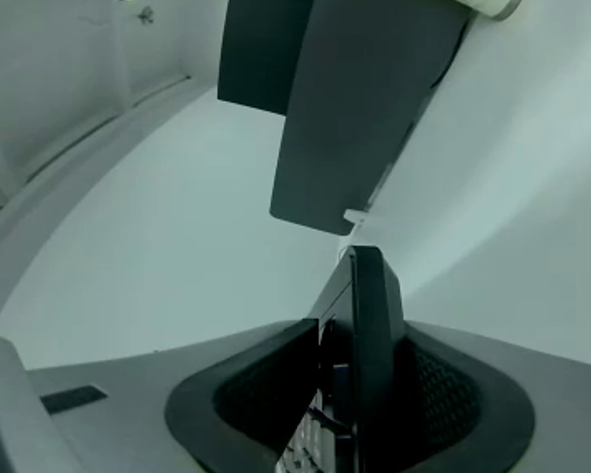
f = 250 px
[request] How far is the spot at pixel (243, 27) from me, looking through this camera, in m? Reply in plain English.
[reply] From the viewpoint of this photo, the spot at pixel (243, 27) is 0.454 m away.
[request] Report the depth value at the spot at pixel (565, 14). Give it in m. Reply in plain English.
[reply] The distance between the lens and the spot at pixel (565, 14) is 0.084 m.
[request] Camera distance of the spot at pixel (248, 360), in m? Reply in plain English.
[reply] Measured from the camera, the spot at pixel (248, 360) is 0.079 m away.
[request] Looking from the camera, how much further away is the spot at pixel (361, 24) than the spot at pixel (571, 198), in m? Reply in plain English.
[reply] Seen from the camera, the spot at pixel (361, 24) lies further off than the spot at pixel (571, 198) by about 0.199 m.
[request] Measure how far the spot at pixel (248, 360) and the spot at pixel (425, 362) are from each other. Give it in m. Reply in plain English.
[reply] A string stretched from the spot at pixel (248, 360) to the spot at pixel (425, 362) would measure 0.058 m.
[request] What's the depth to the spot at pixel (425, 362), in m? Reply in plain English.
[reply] The camera sees the spot at pixel (425, 362) at a depth of 0.076 m.
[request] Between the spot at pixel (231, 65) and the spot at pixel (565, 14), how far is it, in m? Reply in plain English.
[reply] Between the spot at pixel (565, 14) and the spot at pixel (231, 65), the distance is 0.633 m.
